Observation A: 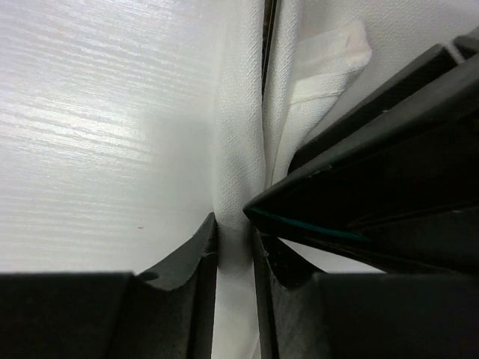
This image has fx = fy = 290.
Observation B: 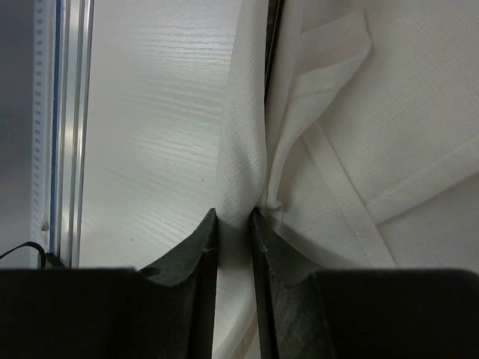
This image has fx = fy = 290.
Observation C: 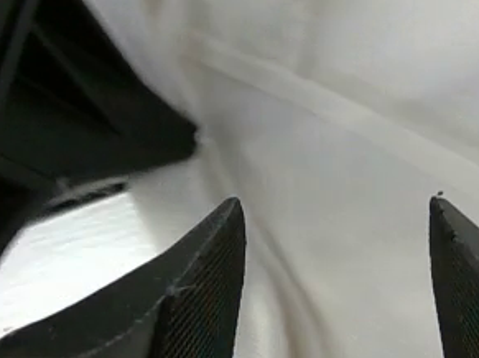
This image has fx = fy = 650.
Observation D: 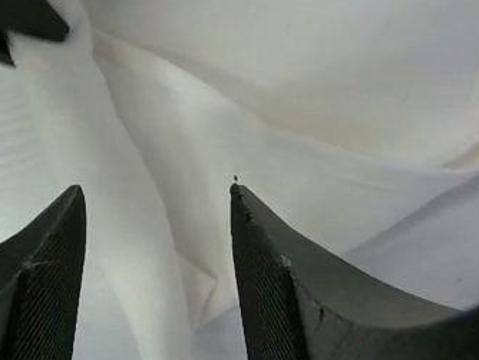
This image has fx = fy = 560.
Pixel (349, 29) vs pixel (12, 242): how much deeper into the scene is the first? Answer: 9.1 cm
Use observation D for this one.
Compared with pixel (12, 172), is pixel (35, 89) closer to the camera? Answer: Yes
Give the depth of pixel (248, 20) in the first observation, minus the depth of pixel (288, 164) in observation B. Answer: -2.4 cm
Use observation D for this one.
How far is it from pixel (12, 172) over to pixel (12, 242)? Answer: 14.1 cm
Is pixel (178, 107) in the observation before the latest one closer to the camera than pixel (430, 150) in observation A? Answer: No
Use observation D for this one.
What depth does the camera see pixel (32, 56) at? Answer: 18.8 cm
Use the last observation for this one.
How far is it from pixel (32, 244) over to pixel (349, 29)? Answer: 13.7 cm
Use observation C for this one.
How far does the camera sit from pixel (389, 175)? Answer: 19.6 cm
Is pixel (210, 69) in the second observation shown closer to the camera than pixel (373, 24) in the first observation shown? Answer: No
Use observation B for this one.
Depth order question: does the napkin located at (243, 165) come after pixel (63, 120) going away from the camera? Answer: No
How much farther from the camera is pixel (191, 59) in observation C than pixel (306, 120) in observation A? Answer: 9.8 cm
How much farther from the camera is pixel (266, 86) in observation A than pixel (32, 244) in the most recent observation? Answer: 2.2 cm
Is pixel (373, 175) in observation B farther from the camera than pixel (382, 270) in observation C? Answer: No
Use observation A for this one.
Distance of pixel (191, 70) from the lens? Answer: 12.6 cm
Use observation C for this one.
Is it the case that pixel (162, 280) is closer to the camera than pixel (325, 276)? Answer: Yes
